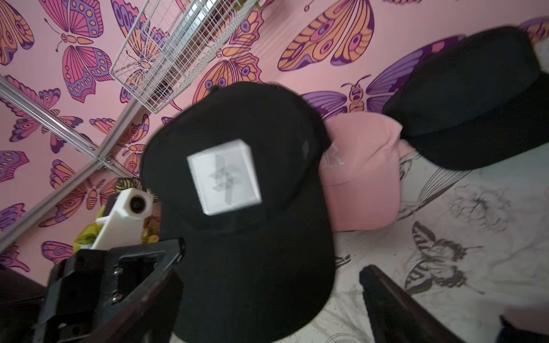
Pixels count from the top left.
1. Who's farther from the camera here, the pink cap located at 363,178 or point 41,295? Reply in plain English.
The pink cap located at 363,178 is further away.
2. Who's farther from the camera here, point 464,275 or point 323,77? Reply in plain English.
Point 323,77 is further away.
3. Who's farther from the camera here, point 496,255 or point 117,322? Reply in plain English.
Point 496,255 is further away.
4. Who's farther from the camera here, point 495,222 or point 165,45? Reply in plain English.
Point 165,45 is further away.
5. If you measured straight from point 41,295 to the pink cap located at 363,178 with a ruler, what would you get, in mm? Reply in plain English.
About 396 mm.
